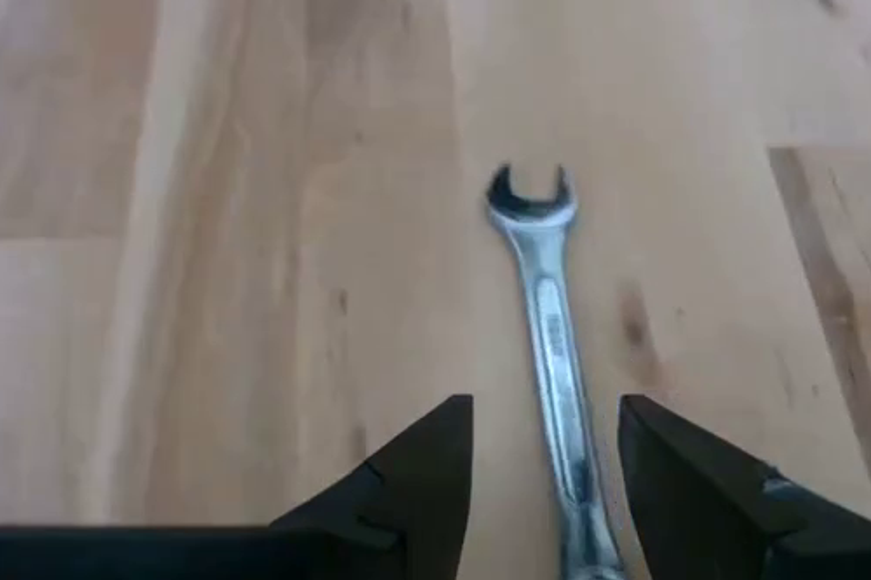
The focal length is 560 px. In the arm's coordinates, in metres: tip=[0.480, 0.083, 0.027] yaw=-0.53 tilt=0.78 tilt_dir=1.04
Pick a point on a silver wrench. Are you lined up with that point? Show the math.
Silver wrench: pixel (532, 220)
Spot straight below the gripper: (540, 438)
Error right in the image ≈ -0.001 m
Error up in the image ≈ 0.057 m
Image right, in the arm's axes = (cos(yaw), sin(yaw)) = (cos(-0.53), sin(-0.53)) = (0.863, -0.506)
Image up, in the arm's axes = (-sin(yaw), cos(yaw)) = (0.506, 0.863)
Move = error right * image right + error up * image up = -0.001 * (0.863, -0.506) + 0.057 * (0.506, 0.863) = (0.028, 0.050) m
Goal = tip + move = (0.480, 0.083) + (0.028, 0.050) = (0.508, 0.133) m
Distance to move = sqrt(0.028^2 + 0.050^2) = 0.057 m
Lined up (within 0.02 m)? 0.057 >= 0.02, so no
